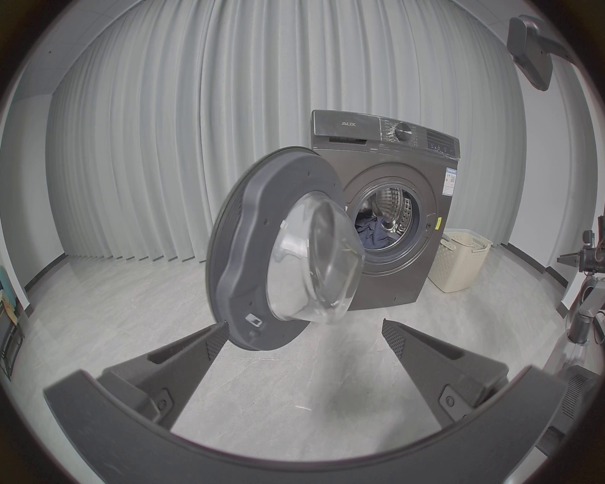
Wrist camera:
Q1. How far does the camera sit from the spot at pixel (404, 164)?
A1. 47.1 cm.

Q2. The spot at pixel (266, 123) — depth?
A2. 79.9 cm.

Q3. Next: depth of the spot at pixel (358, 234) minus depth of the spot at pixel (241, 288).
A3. 59.0 cm.

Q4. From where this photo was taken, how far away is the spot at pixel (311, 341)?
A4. 63.1 cm.

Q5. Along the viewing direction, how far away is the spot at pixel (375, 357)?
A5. 54.2 cm.

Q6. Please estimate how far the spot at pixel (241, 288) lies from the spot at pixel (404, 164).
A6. 60.2 cm.

